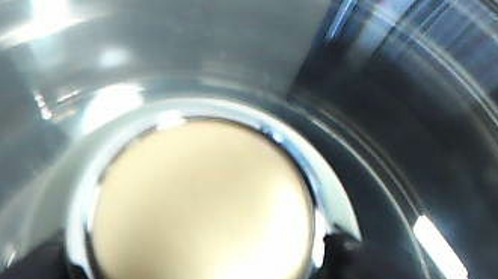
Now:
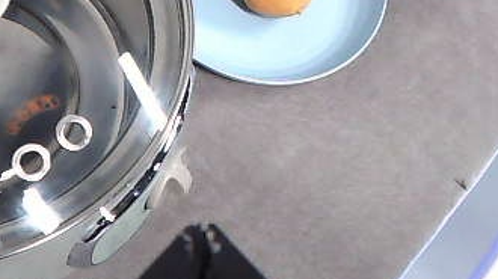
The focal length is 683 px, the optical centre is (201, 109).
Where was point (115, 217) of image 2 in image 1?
out of view
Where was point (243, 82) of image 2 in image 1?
out of view
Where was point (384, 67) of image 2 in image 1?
out of view
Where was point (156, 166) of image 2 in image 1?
out of view
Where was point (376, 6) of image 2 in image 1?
out of view
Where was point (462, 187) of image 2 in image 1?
out of view
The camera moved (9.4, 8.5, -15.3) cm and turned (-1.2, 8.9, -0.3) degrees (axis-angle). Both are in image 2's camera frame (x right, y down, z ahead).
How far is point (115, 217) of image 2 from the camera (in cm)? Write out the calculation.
Same point in image 1: out of view, so can't triangulate
Depth ~ 33.3 cm
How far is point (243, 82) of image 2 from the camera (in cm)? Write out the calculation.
Same point in image 1: out of view, so can't triangulate
Depth ~ 49.2 cm
